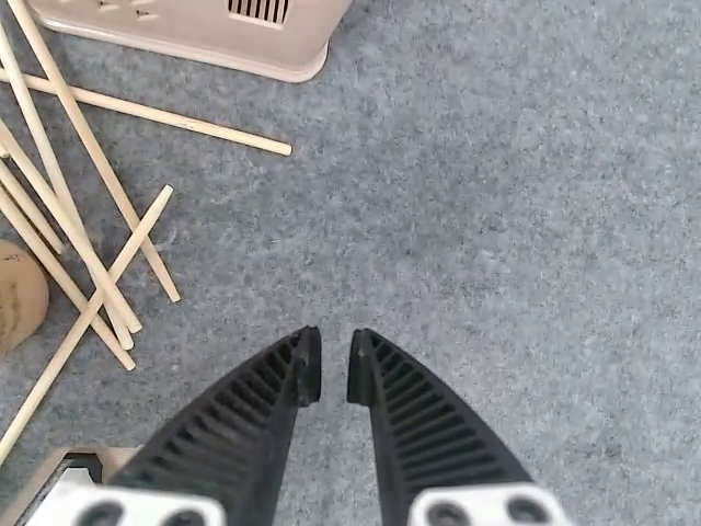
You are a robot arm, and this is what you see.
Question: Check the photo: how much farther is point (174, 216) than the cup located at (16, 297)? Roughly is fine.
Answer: Estimated 50 mm.

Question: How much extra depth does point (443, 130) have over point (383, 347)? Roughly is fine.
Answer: Around 158 mm deeper.

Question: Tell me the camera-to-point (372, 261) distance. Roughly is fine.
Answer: 275 mm, roughly.

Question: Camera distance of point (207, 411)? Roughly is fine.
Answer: Approximately 97 mm.

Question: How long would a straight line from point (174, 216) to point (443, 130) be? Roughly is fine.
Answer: Just about 153 mm.

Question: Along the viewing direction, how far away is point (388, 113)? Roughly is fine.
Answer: Close to 274 mm.

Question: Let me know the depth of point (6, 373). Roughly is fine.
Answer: About 233 mm.

